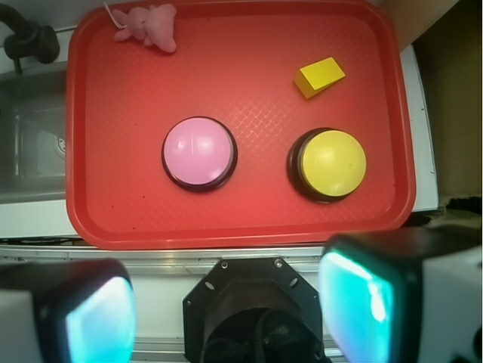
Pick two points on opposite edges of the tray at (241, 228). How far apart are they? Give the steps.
Real span ~ 43.2 cm
Opposite edges: (66, 126), (408, 119)
Apparent span = sqrt((408 - 66)**2 + (126 - 119)**2) = 342 px
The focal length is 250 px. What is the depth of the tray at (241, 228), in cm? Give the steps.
Distance = focal length * real span / apparent span = 250 * 43.2 / 342 = 31.6 cm
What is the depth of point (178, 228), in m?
0.31
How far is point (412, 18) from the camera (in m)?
0.27
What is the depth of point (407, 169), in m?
0.30
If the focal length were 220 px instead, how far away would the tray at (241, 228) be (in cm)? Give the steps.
Distance = focal length * real span / apparent span = 220 * 43.2 / 342 = 27.8 cm
